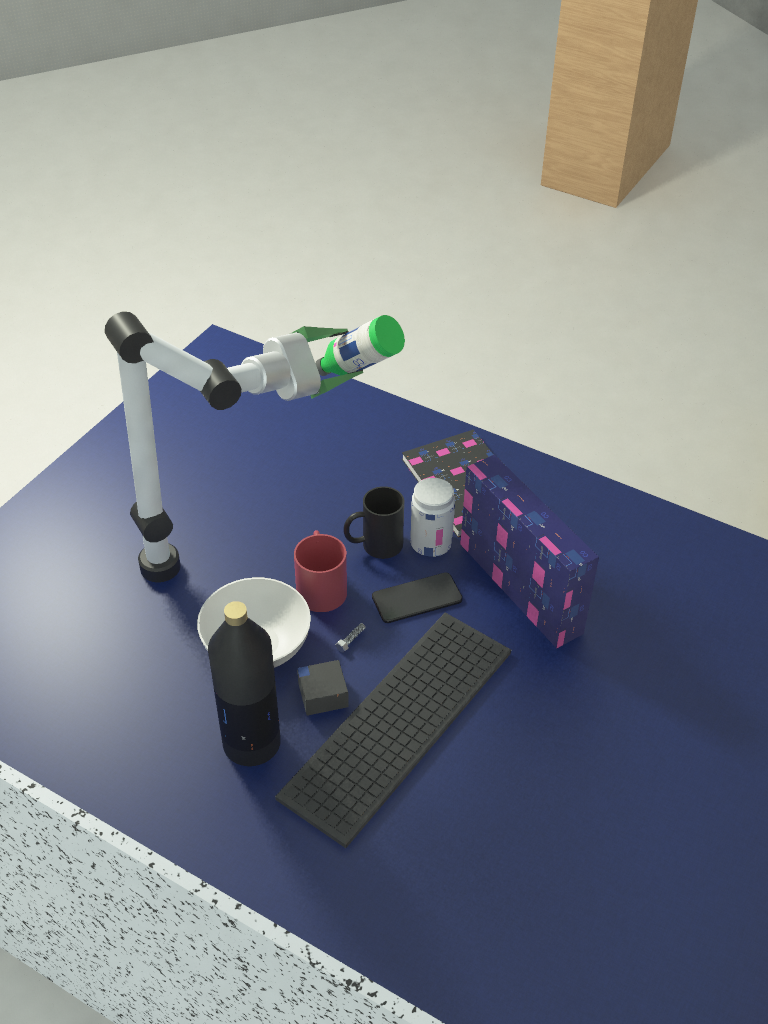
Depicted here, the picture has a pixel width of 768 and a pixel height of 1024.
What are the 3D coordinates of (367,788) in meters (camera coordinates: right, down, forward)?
(-0.024, 0.403, 1.755)

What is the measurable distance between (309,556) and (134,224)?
2293 mm

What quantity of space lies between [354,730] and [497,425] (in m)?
1.596

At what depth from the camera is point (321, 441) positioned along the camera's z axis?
230.5cm

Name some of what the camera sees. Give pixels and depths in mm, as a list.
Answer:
- box (323, 687): 1852 mm
- bottle (244, 688): 1661 mm

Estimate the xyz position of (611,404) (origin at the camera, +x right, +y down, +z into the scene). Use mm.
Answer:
(631, -298, 3340)

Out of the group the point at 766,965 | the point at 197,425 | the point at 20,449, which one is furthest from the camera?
the point at 20,449

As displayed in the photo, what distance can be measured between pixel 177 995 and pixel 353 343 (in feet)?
3.425

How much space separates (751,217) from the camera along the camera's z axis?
4.018 meters

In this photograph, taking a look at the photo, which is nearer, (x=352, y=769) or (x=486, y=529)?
(x=352, y=769)

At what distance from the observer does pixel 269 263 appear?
12.489 feet

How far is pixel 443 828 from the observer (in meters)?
1.729

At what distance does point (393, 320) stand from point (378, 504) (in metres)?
0.332

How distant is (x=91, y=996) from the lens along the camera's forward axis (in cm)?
210.8

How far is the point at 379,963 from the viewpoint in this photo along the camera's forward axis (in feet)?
5.215

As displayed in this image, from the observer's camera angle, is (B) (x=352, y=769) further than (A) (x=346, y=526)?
No

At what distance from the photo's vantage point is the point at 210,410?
93.15 inches

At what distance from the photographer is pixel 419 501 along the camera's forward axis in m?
2.014
